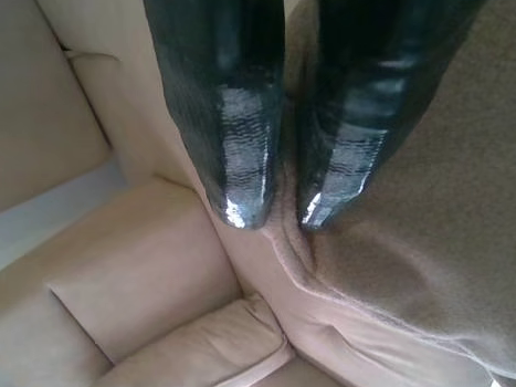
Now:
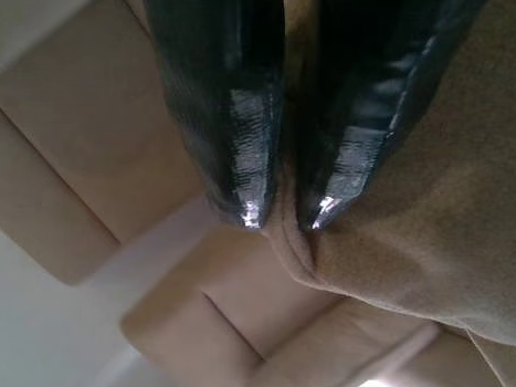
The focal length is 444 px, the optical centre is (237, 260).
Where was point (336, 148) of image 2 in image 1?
on the gripper
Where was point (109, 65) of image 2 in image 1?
out of view
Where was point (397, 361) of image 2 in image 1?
[247, 382]
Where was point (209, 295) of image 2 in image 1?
[57, 293]
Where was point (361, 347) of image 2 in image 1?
[213, 365]
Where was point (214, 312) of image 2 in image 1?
[61, 311]
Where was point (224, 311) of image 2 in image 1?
[72, 312]
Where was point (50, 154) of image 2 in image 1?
out of view
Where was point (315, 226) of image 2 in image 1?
on the gripper
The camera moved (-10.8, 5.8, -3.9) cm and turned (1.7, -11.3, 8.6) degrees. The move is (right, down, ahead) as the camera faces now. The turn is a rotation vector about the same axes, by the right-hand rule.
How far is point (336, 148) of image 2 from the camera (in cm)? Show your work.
Same point in image 1: it moves with the camera, so can't triangulate
Estimated depth ≈ 6.6 cm
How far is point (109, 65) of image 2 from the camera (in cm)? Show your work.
Same point in image 1: out of view, so can't triangulate
Estimated depth ≈ 99.7 cm
